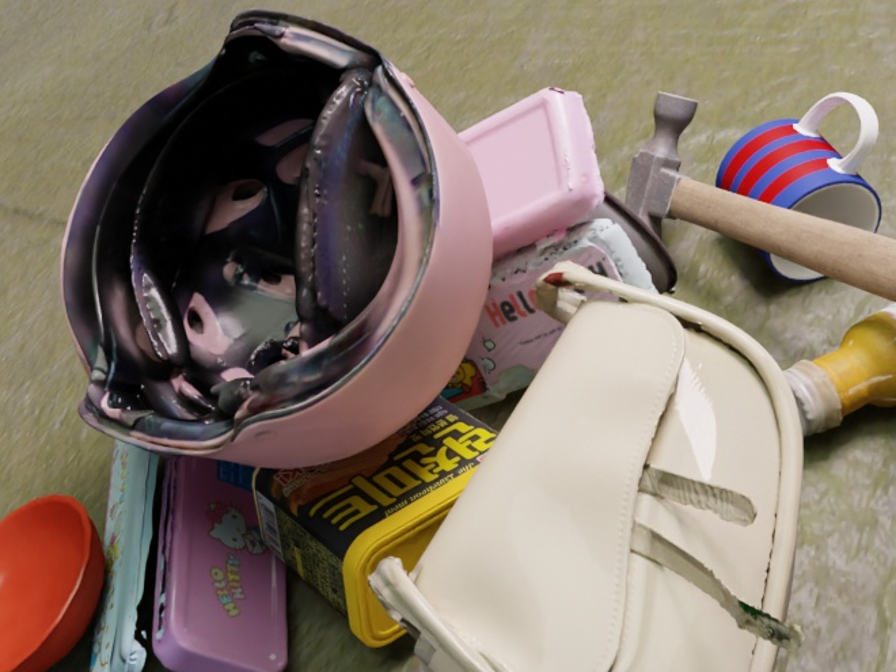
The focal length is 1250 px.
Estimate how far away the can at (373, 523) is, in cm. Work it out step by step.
Edges: (458, 407), (353, 634)
Real span: about 13.7 cm
Span in pixels = sqrt((458 - 353)^2 + (634 - 407)^2) = 250 px
Distance = focal length * real span / span in pixels = 1250 * 13.7 / 250 = 68.5 cm
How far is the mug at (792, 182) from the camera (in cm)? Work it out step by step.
Edges: (723, 189), (863, 98)
Real span: about 10.5 cm
Span in pixels = sqrt((863 - 723)^2 + (189 - 98)^2) = 167 px
Distance = focal length * real span / span in pixels = 1250 * 10.5 / 167 = 78.6 cm
